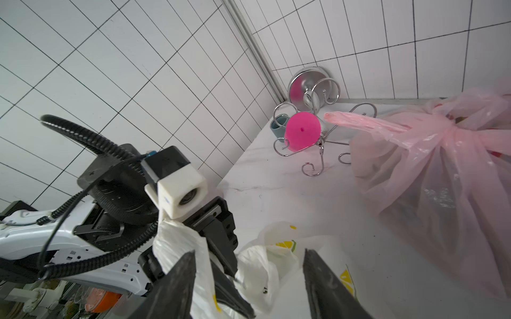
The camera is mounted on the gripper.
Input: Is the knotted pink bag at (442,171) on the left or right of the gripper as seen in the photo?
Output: Right
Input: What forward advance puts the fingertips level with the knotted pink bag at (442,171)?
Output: 4.6 inches
